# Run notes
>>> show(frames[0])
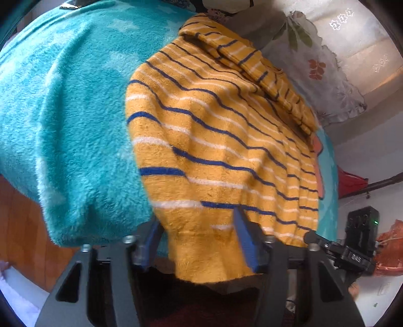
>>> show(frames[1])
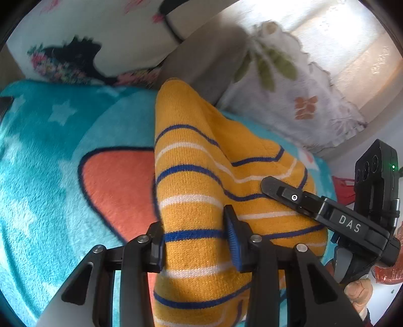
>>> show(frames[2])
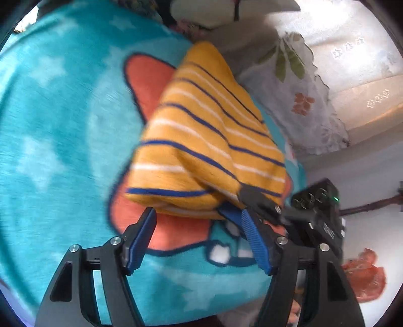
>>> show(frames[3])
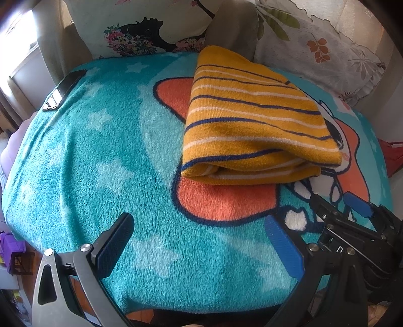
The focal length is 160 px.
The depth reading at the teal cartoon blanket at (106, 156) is 192 millimeters.
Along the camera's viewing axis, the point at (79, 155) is 189 millimeters out.
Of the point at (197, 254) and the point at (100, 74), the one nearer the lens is the point at (197, 254).
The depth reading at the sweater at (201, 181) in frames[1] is 109 millimeters.
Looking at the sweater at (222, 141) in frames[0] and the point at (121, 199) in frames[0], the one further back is the sweater at (222, 141) in frames[0].
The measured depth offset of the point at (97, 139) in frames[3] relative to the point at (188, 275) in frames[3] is 62 millimeters.
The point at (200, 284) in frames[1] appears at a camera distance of 74 millimeters.
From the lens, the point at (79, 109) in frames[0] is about 100 millimeters away.
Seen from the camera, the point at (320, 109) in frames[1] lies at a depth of 252 millimeters.
